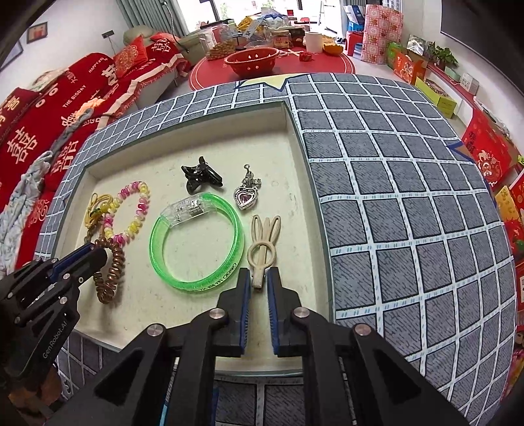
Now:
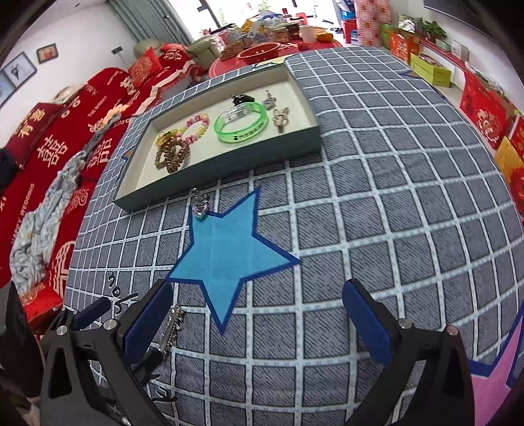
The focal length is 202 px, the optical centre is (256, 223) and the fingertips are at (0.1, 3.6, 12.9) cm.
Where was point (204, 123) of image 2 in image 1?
[140, 209]
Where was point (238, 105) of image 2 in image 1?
[192, 194]
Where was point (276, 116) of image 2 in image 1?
[257, 243]
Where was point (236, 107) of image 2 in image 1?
[189, 199]
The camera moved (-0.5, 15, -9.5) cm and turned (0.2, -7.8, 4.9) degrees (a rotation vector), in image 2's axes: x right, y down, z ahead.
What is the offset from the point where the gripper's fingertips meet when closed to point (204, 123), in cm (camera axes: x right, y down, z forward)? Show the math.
Match in image 1: (140, 209)
Lens distortion: too large to triangulate
Depth ~ 27.9 cm
Right of the camera ~ -8.1 cm
Down from the camera ~ -15.6 cm
From the fingertips = (right, down, depth) - fingertips = (-8.1, -15.6, 27.9) - (0.1, 3.6, 12.9) = (-8.2, -19.2, 15.0) cm
Between the fingers? no
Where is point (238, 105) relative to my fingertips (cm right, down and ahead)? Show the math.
Match in image 1: (192, 194)
Lens distortion: too large to triangulate
Depth ~ 25.6 cm
Right of the camera ~ -2.6 cm
Down from the camera ~ -17.2 cm
From the fingertips = (right, down, depth) - fingertips = (-2.6, -17.2, 25.6) - (0.1, 3.6, 12.9) = (-2.7, -20.8, 12.7) cm
Between the fingers? no
